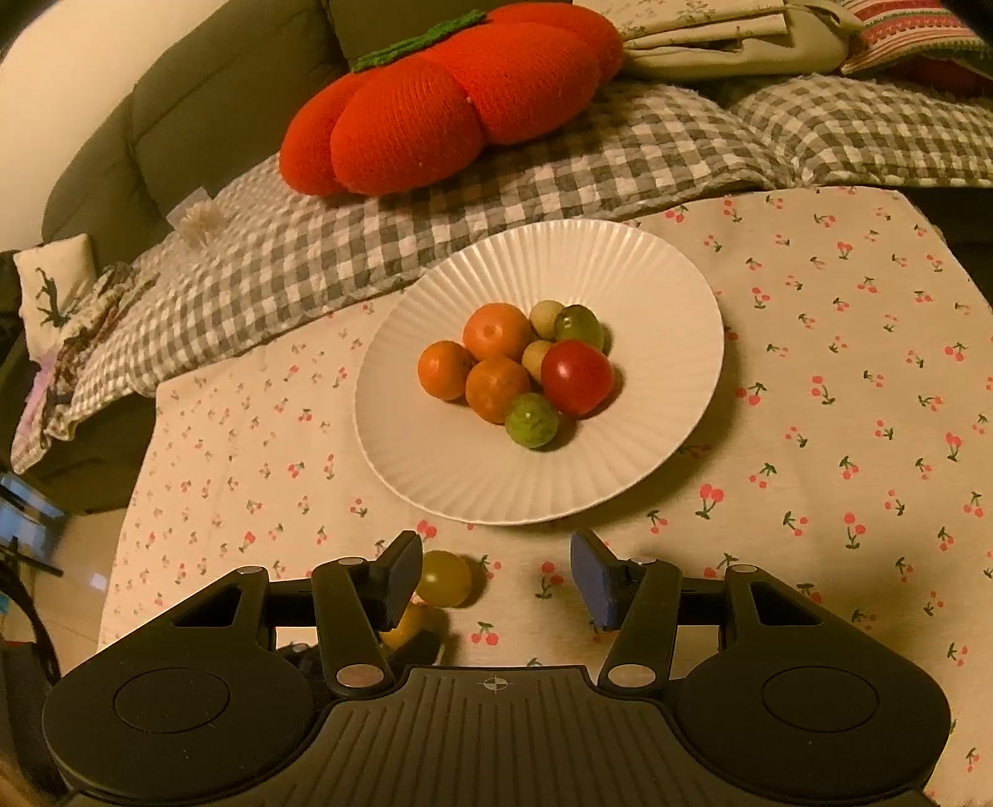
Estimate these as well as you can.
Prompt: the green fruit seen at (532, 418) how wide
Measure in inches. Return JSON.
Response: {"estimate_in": 1.0}

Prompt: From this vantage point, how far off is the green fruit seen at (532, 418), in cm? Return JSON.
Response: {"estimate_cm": 22.1}

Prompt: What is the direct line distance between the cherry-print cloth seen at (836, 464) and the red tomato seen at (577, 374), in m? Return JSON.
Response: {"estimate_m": 0.145}

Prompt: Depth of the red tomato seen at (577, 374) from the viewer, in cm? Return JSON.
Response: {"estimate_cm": 22.9}

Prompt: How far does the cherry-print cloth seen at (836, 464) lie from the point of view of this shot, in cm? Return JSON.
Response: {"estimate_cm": 18.9}

